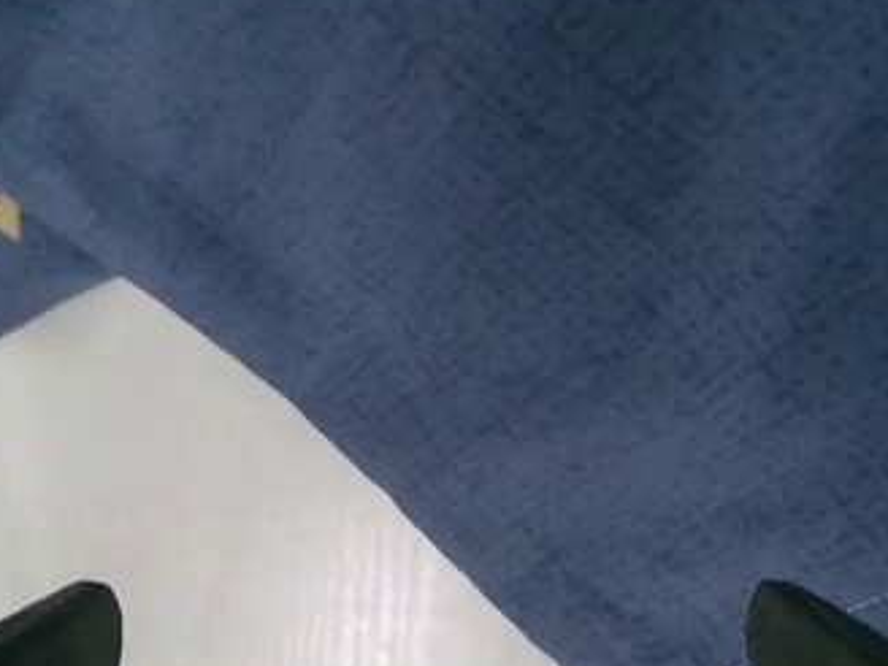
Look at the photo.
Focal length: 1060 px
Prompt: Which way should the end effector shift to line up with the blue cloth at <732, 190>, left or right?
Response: Should be right.

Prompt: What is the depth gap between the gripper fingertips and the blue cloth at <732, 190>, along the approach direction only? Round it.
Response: About 5 cm, forward only.

